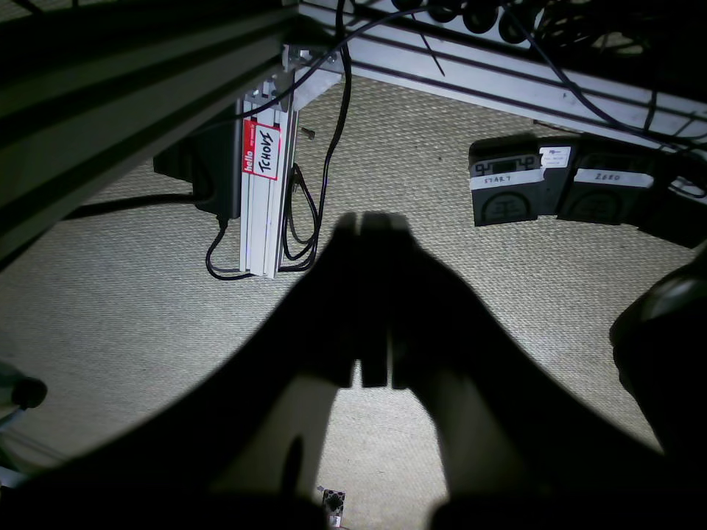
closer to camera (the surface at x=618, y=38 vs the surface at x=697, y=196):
the surface at x=618, y=38
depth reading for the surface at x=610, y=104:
42.2 cm
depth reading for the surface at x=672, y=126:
42.2 cm
